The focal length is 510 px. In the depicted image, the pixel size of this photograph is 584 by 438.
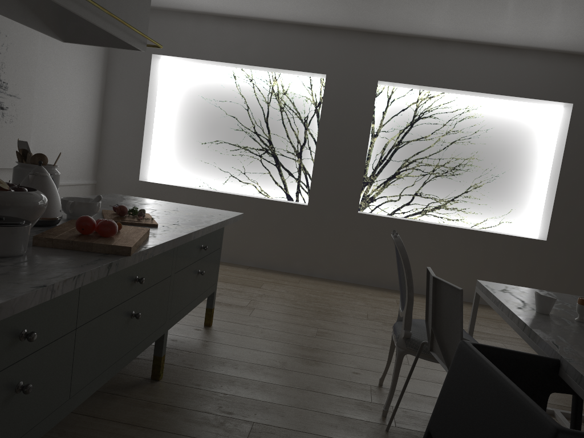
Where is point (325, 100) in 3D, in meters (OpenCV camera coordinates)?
(0.32, -1.13, 4.83)

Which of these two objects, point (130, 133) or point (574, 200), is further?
point (130, 133)

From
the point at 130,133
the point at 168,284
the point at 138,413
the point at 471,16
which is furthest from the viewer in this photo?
the point at 130,133

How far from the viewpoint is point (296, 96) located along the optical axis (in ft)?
17.3

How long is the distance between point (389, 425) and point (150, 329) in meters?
1.09

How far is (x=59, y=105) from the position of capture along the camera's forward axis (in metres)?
4.37

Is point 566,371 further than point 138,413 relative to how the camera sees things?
No

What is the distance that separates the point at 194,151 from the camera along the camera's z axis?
5454 millimetres

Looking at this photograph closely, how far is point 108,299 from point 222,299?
2111mm

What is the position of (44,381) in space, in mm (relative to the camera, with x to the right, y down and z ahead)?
(-675, 442, 1377)

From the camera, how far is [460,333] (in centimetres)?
170

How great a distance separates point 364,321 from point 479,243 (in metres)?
1.70

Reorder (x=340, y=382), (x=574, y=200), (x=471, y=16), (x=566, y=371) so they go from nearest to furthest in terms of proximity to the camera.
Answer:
(x=566, y=371) → (x=340, y=382) → (x=471, y=16) → (x=574, y=200)

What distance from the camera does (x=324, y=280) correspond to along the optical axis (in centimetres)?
489

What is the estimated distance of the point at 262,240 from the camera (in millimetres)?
5033

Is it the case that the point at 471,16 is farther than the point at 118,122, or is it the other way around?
the point at 118,122

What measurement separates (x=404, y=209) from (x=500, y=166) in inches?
40.6

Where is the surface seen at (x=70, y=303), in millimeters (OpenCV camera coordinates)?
(-636, 243, 1452)

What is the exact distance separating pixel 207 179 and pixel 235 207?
64 centimetres

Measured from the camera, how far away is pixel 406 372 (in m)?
2.85

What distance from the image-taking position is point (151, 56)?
5002 millimetres

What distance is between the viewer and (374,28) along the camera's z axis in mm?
4564

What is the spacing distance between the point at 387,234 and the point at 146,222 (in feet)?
10.1
